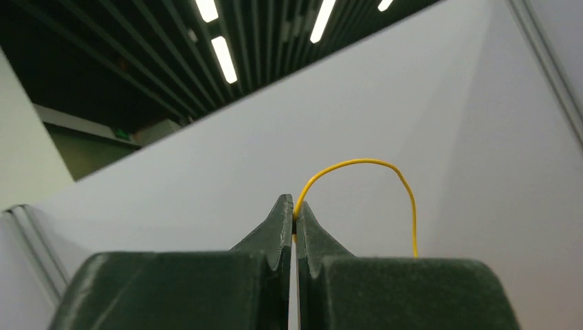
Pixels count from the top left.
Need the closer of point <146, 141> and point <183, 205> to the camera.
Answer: Point <183, 205> is closer to the camera.
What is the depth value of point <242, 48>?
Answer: Estimated at 3.54 metres.
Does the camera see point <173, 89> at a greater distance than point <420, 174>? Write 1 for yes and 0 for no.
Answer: 1
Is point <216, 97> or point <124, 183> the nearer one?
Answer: Should be point <124, 183>.
